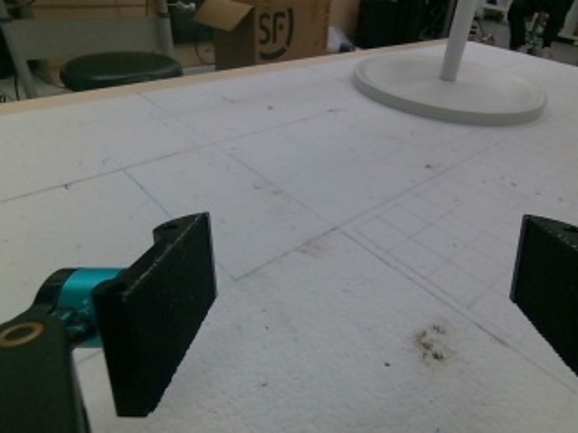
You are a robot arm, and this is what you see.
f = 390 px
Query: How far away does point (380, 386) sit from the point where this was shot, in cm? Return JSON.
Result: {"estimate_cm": 13.9}
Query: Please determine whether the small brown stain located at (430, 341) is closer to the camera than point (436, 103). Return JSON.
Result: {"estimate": true}
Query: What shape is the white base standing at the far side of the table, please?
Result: A flat, round disc
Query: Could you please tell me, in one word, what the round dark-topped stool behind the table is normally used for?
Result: Sitting
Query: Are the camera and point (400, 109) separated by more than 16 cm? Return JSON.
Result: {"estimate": true}
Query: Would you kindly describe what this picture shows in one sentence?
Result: Two black gripper fingers reach over a white, lightly stained tabletop marked with faint lines, with a white stand on its far side and a stool and a cardboard box in the background.
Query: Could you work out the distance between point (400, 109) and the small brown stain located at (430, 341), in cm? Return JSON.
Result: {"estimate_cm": 29.3}
